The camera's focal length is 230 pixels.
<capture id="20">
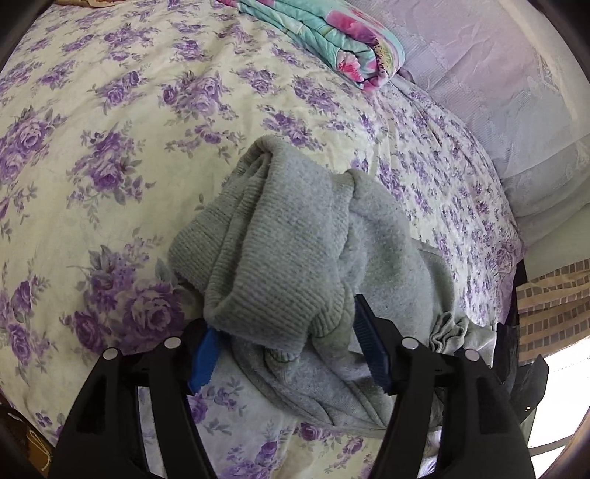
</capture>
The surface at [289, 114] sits 19 cm from the camera.
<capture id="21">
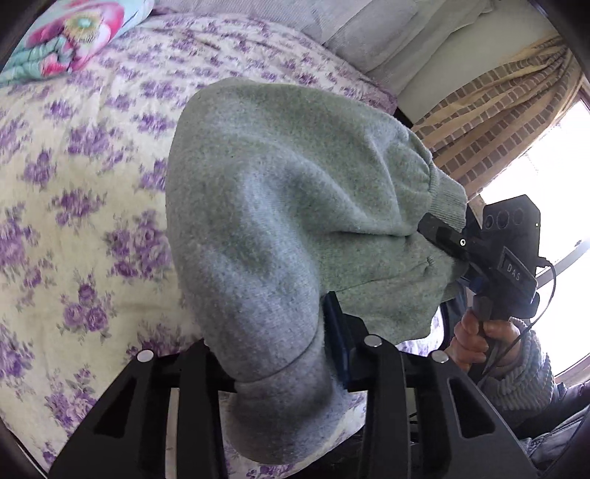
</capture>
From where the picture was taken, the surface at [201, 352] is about 7 cm away.
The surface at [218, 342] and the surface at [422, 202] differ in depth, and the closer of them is the surface at [218, 342].
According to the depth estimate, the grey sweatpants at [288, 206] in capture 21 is 10 cm from the camera.
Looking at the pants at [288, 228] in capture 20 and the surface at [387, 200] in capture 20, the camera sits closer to the pants at [288, 228] in capture 20.
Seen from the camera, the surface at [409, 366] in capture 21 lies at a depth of 7 cm.
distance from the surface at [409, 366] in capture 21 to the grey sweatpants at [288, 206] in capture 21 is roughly 8 cm
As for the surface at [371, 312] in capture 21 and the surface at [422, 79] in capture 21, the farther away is the surface at [422, 79] in capture 21.
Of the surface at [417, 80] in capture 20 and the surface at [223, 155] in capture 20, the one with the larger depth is the surface at [417, 80] in capture 20.
